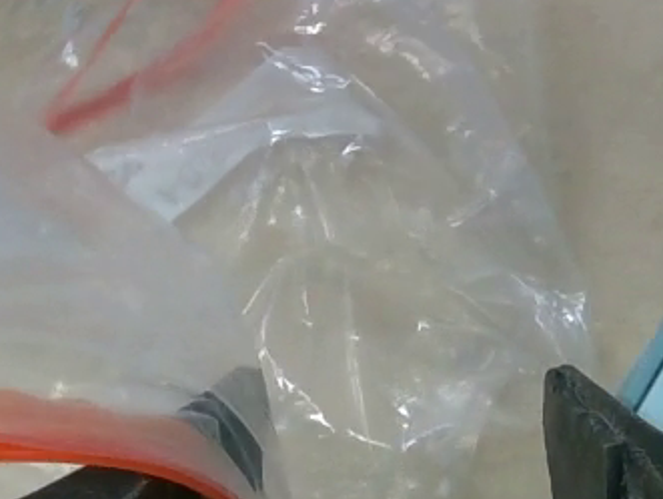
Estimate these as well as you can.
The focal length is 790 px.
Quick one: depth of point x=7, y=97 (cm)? ~40.1 cm
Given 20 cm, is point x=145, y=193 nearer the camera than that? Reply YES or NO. NO
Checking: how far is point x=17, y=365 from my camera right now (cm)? ~36.3 cm
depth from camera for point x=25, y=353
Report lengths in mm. ~364 mm
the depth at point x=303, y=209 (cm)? ~34.6 cm
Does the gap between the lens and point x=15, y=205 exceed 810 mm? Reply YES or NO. NO
